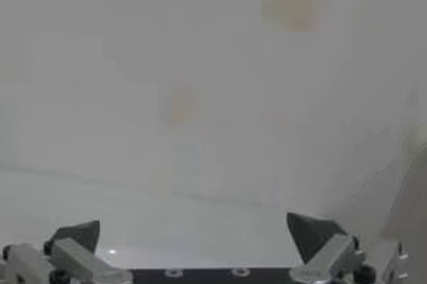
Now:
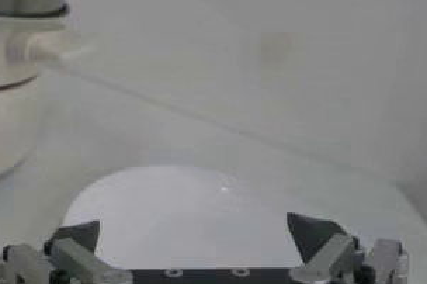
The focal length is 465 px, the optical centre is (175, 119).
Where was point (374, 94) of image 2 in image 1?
[280, 134]
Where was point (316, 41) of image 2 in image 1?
[216, 94]
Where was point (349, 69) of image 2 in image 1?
[251, 115]
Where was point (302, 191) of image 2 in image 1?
[219, 245]
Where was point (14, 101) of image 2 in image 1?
out of view
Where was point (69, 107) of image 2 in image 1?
out of view
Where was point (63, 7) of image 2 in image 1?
out of view
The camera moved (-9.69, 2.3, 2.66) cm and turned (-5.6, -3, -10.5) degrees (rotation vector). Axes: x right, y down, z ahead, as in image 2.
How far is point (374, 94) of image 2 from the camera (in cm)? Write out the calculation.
Same point in image 1: (280, 134)
Lens distortion: small
With the camera's turn undone = (280, 134) rotated by (5.6, 3, 10.5) degrees = (305, 110)
Shift in x = 305 - 374 = -69 px
Pixels from centre = 305 - 175 = 130 px
Depth = (focal length × move right - pixels from centre × move ahead) / shift = (465 × (-9.69) - 130 × 2.66) / (-69) = (-4505.85 - 345.8) / (-69) = -4851.65 / (-69) = 70.3 cm
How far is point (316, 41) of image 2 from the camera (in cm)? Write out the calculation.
Same point in image 1: (216, 94)
Lens distortion: small
With the camera's turn undone = (216, 94) rotated by (5.6, 3, 10.5) degrees = (249, 58)
Shift in x = 249 - 316 = -67 px
Pixels from centre = 249 - 175 = 74 px
Depth = (focal length × move right - pixels from centre × move ahead) / shift = (465 × (-9.69) - 74 × 2.66) / (-67) = (-4505.85 - 196.84) / (-67) = -4702.69 / (-67) = 70.2 cm
